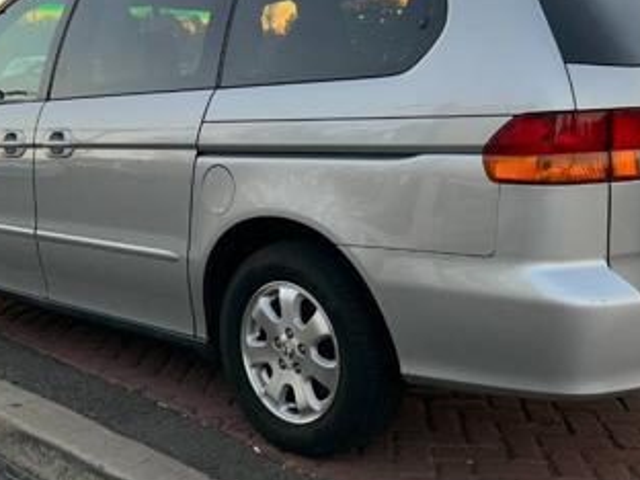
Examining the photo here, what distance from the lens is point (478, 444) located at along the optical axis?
3.50 meters

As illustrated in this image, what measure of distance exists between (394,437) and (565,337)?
3.65ft

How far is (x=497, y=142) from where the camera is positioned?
265 cm

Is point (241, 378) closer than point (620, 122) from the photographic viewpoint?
No

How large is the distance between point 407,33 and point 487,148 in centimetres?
52

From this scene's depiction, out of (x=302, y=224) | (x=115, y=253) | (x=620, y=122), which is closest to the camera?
(x=620, y=122)

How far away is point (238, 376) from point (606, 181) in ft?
5.00

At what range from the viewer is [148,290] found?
380 cm

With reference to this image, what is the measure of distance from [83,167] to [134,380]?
97 cm

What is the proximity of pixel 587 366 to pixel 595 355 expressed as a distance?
37mm

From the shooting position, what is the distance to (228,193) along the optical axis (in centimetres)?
336

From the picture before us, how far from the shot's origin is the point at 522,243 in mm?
2647

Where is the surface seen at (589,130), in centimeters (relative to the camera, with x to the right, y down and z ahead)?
(73, -30, 262)

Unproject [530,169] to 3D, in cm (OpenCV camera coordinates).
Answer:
(57, -19, 261)

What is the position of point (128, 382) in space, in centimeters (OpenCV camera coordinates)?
(-84, 62, 422)

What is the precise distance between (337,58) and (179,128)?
0.74 meters

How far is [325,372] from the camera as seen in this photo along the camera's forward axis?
10.6ft

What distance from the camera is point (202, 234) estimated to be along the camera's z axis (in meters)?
3.50

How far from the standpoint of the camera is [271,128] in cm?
323

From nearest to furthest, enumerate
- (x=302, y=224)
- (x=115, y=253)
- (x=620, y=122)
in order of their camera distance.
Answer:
(x=620, y=122) < (x=302, y=224) < (x=115, y=253)

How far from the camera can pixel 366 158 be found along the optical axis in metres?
2.94

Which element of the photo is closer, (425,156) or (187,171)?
(425,156)
